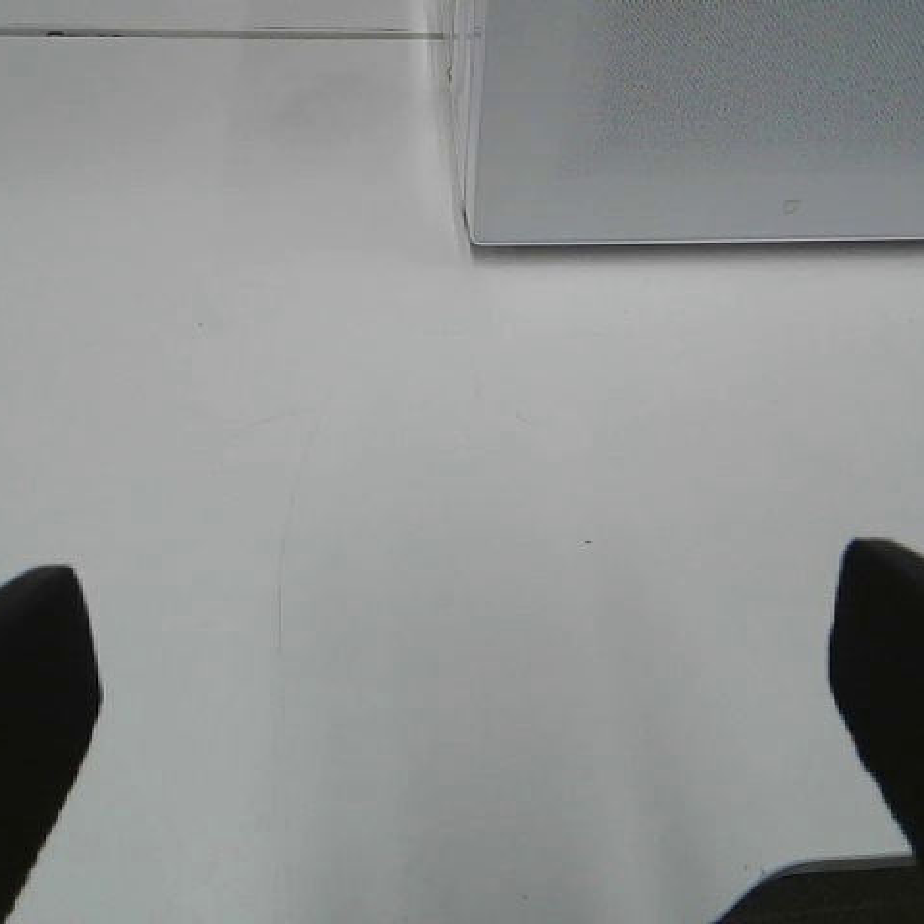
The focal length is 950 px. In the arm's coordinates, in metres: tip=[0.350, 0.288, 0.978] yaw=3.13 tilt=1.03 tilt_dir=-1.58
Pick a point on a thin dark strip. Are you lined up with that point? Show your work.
Thin dark strip: at (817, 898)
Where the gripper would land if it went straight down: below the picture
Offset right in the picture: about 0.123 m
Offset up in the picture: about 0.022 m
Picture right, in the arm's axes = (cos(yaw), sin(yaw)) = (cos(3.13), sin(3.13)) = (-1.000, 0.012)
Picture up, in the arm's axes = (-sin(yaw), cos(yaw)) = (-0.012, -1.000)
Move = offset right * picture right + offset up * picture up = 0.123 * (-1.000, 0.012) + 0.022 * (-0.012, -1.000) = (-0.123, -0.021) m
New position = tip + move = (0.350, 0.288) + (-0.123, -0.021) = (0.227, 0.267) m
Distance to move = sqrt((-0.123)^2 + (-0.021)^2) = 0.125 m
Lined up (within 0.02 m)? 0.125 >= 0.02, so no
